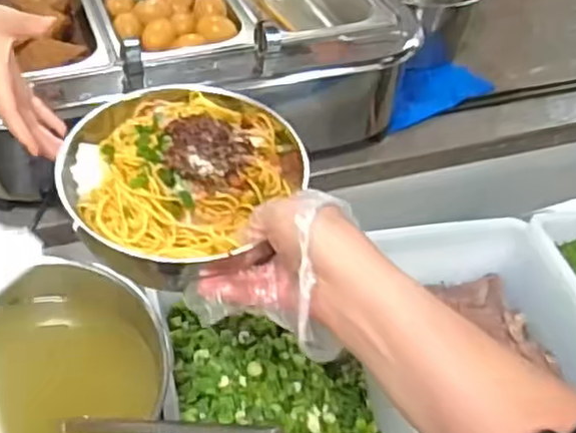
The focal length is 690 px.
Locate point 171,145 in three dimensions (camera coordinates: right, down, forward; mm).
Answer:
(-82, -49, 469)

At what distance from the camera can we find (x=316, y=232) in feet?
1.263

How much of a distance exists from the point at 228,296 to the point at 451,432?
0.149 meters

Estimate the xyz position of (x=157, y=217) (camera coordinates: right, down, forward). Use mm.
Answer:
(-87, 0, 446)

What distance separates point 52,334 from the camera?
563mm

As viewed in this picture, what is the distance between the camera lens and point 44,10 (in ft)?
2.655

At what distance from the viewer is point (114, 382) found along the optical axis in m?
0.570

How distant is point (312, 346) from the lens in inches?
14.78

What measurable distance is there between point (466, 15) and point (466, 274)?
419mm

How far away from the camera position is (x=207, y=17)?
82.1 centimetres

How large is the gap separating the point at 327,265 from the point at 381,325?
4.3 centimetres

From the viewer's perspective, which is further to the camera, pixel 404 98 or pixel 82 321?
pixel 404 98

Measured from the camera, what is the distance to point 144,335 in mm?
572

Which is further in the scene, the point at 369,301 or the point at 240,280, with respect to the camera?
the point at 240,280

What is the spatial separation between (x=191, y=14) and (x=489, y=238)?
1.449 feet

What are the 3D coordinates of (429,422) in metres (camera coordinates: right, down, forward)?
(0.063, 0.095, 0.338)

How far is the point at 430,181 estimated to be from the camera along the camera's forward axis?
126.5cm

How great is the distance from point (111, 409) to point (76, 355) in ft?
0.176

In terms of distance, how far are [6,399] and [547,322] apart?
49.9 centimetres

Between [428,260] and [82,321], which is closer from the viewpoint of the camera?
[82,321]

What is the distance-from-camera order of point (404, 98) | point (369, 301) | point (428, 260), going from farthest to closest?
point (404, 98) → point (428, 260) → point (369, 301)

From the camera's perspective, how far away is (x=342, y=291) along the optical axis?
0.371 meters

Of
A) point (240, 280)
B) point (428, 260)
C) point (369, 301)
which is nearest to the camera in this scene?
point (369, 301)
